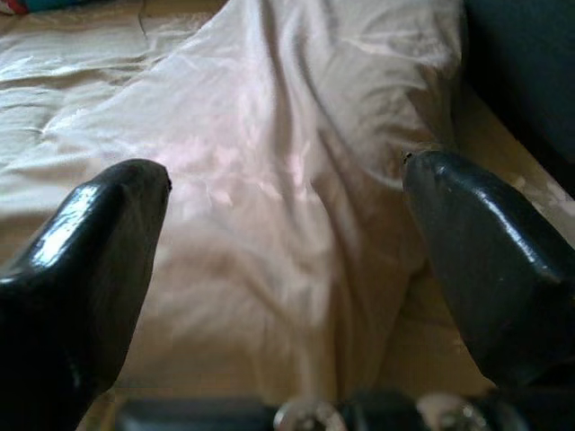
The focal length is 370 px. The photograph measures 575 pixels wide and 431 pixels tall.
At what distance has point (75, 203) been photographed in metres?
0.067

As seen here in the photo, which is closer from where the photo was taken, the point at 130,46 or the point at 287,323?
the point at 287,323

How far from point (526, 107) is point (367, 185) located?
0.317 metres

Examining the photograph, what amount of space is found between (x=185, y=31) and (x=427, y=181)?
29.83 inches

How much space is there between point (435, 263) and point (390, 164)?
0.678ft

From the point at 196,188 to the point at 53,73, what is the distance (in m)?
0.555

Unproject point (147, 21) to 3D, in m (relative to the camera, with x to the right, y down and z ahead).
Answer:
(-0.288, -0.399, 0.758)

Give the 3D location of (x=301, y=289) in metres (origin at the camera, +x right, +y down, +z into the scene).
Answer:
(0.009, 0.044, 0.201)

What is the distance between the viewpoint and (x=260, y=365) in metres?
0.195

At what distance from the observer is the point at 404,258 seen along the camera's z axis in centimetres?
27.1

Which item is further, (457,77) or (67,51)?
(67,51)

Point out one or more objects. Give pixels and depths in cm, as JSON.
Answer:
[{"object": "pillow", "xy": [287, 180], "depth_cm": 26.2}]

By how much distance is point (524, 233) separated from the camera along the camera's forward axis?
0.060 metres

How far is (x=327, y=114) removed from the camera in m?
0.323

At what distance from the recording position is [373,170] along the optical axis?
0.894 feet

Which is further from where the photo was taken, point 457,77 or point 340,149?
point 457,77

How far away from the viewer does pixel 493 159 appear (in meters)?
0.438

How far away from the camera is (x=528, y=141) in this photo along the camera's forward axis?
44.6cm
